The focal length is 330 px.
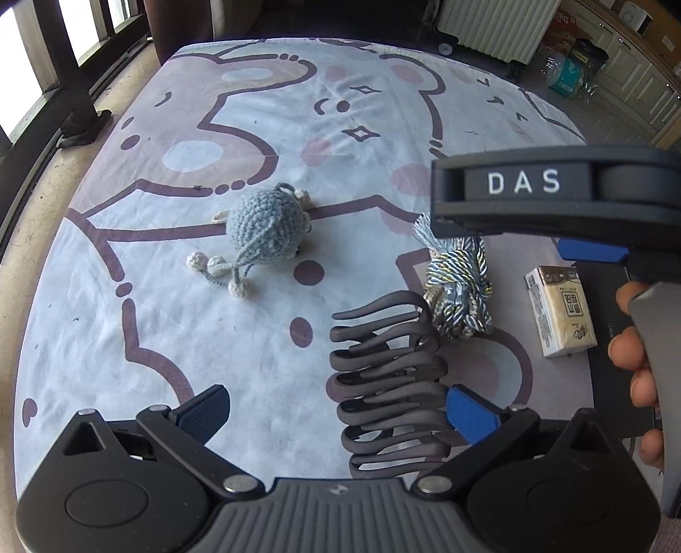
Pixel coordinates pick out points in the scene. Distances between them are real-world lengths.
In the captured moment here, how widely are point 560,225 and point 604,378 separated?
0.247m

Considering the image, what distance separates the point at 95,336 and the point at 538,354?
354mm

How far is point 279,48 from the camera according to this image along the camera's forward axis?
0.400m

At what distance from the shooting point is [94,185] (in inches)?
10.49

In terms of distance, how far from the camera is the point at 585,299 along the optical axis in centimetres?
23.6

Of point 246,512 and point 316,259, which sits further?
point 316,259

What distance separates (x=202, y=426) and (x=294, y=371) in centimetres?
10.6

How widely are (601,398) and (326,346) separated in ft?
0.831

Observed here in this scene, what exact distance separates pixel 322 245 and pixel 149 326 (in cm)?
14.3

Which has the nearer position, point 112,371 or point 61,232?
point 112,371

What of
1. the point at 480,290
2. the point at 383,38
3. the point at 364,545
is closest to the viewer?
the point at 364,545

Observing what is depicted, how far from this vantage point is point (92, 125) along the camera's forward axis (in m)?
0.370

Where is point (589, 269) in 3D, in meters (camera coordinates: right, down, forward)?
(0.239, -0.015, 0.250)

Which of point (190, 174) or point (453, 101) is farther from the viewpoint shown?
point (453, 101)

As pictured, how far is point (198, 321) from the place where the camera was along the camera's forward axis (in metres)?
0.212

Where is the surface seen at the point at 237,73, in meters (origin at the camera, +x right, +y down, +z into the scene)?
(-0.134, -0.276, 0.363)

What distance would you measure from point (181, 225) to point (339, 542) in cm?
25.8

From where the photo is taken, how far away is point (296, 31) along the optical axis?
78.5 centimetres

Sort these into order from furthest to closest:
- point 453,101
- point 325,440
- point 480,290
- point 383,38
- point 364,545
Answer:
1. point 383,38
2. point 453,101
3. point 480,290
4. point 325,440
5. point 364,545

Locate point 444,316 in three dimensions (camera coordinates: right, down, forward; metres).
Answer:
(0.066, 0.024, 0.200)

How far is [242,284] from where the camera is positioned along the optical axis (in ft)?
0.698

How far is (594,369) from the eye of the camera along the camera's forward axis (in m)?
0.229

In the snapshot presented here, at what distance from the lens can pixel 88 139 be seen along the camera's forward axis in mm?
363
